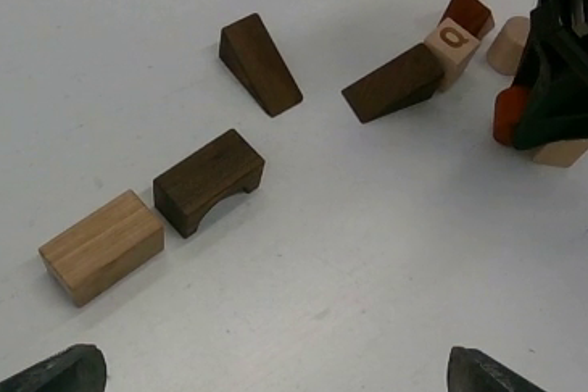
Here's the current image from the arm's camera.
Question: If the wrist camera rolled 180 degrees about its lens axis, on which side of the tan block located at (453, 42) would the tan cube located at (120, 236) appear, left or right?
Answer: Right

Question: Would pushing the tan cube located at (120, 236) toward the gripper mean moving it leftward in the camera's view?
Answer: No

